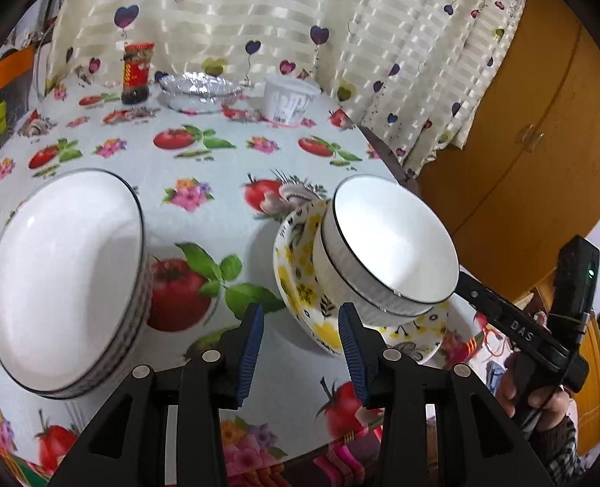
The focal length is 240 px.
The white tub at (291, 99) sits 15.3 inches from the camera.
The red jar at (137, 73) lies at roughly 11.8 inches from the camera.
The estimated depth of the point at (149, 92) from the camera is 14.5 inches.
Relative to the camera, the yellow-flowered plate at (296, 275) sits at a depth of 8.0 inches.
